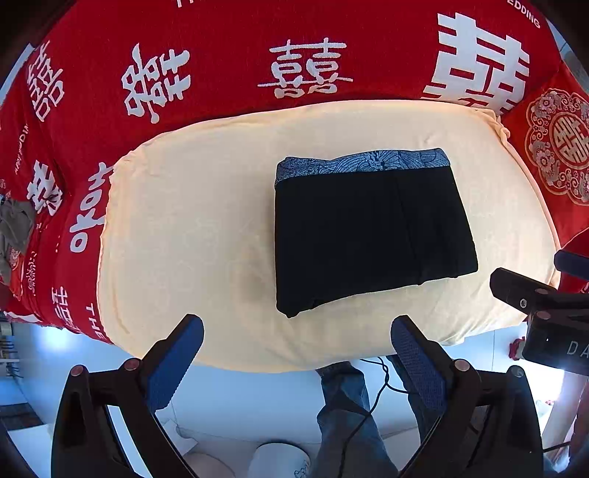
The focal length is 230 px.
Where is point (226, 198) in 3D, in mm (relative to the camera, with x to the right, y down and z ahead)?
(-127, -95, 396)

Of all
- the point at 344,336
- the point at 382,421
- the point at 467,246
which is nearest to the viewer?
the point at 467,246

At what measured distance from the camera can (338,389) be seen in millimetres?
488

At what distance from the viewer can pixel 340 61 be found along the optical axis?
321 millimetres

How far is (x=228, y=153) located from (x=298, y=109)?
0.605 feet

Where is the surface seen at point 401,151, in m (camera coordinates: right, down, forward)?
(0.156, -0.146, 0.286)

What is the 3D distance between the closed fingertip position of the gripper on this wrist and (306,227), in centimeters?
16.8

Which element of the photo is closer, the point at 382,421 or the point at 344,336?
the point at 344,336

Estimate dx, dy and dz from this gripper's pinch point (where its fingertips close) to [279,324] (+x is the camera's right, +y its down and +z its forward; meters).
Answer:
(-0.025, 0.083, 0.213)

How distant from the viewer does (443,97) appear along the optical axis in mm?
372

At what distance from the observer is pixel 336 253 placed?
274 millimetres

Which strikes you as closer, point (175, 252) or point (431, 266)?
point (431, 266)

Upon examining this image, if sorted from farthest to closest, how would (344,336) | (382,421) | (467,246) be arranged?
(382,421) > (344,336) > (467,246)

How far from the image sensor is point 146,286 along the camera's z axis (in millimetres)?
364

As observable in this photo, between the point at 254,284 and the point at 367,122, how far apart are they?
0.39m

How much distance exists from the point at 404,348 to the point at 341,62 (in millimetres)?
475

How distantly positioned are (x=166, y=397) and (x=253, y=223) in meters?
0.33

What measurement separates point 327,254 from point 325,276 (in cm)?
2.7

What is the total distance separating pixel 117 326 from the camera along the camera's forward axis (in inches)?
14.11

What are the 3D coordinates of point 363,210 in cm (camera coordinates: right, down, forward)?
(8.8, -5.1, 28.1)

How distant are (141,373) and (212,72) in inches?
19.83

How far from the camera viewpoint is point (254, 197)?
394mm

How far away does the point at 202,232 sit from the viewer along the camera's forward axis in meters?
0.38

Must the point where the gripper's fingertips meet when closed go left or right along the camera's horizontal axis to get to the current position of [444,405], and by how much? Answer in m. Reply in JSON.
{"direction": "right", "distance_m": 0.051}

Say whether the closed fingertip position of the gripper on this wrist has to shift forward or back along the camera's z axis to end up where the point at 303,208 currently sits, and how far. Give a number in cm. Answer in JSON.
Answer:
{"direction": "forward", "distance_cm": 16.0}

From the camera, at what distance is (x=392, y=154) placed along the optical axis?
28.9 centimetres

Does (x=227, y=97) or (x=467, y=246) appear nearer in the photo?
(x=467, y=246)
